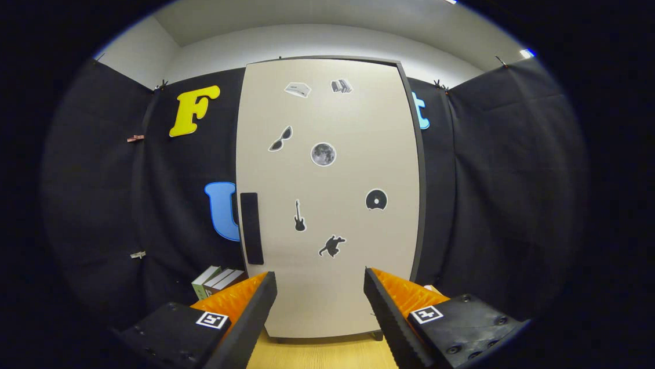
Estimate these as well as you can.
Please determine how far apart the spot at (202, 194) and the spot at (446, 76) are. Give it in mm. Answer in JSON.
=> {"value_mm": 1908}
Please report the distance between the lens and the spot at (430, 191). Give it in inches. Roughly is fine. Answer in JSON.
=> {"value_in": 40}
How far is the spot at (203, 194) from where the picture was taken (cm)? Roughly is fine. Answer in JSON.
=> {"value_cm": 74}
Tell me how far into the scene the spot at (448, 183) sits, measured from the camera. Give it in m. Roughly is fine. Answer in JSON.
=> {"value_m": 1.03}
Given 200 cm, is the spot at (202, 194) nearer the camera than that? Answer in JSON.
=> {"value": true}
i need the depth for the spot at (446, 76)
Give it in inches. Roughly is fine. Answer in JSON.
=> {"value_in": 42}
